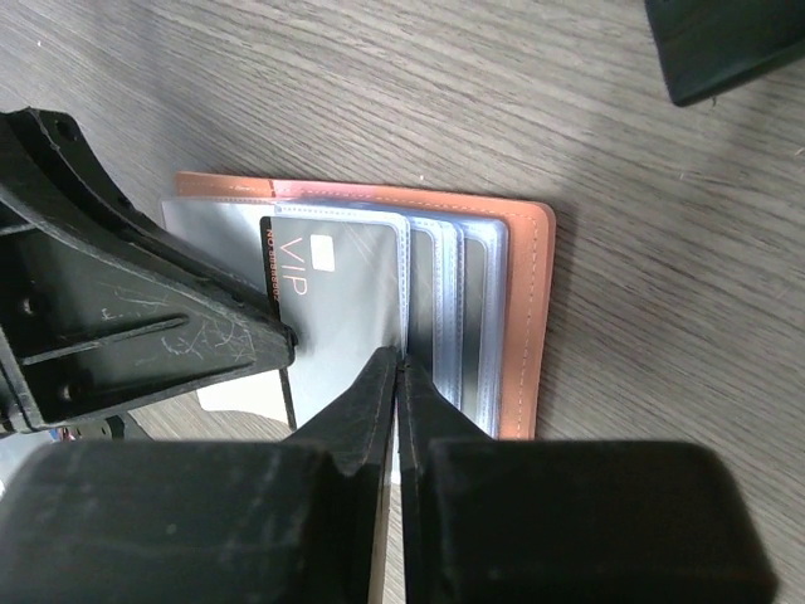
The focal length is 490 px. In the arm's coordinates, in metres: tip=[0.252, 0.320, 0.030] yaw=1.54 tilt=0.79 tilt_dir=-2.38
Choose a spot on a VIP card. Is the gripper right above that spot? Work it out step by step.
VIP card: at (333, 308)
Spot straight below the gripper: (425, 342)
Offset right in the image: about -0.024 m
Offset up in the image: about 0.011 m
Image right, in the arm's axes = (cos(yaw), sin(yaw)) = (cos(1.54), sin(1.54)) = (0.031, 1.000)
Image up, in the arm's axes = (-sin(yaw), cos(yaw)) = (-1.000, 0.031)
Move = offset right * image right + offset up * image up = -0.024 * (0.031, 1.000) + 0.011 * (-1.000, 0.031) = (-0.012, -0.024) m
Goal = tip + move = (0.252, 0.320) + (-0.012, -0.024) = (0.240, 0.296) m
Distance to move = sqrt((-0.012)^2 + (-0.024)^2) = 0.027 m
Lined up (within 0.02 m)? 0.027 >= 0.02, so no
